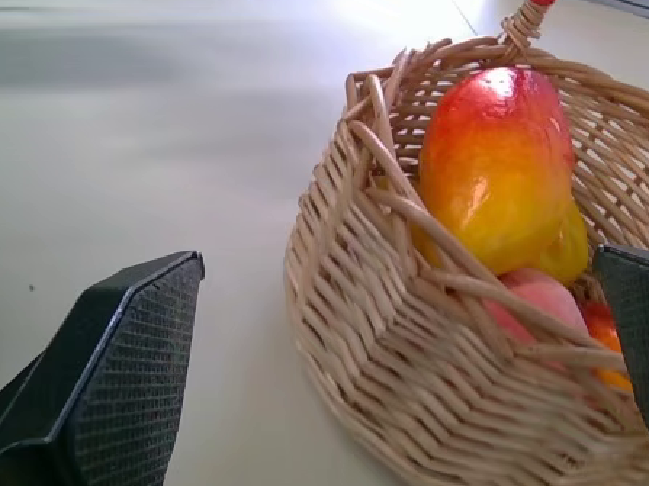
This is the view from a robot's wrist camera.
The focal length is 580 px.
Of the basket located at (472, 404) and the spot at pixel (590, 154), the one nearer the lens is the basket located at (472, 404).
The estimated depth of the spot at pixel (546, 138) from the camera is 212 millimeters.
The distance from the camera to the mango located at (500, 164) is 200 millimeters.
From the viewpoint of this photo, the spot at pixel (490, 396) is 168 millimeters away.
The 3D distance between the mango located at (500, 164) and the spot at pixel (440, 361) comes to 74 millimeters.
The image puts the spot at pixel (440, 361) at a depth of 174 millimeters.
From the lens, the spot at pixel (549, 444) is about 168 millimeters away.
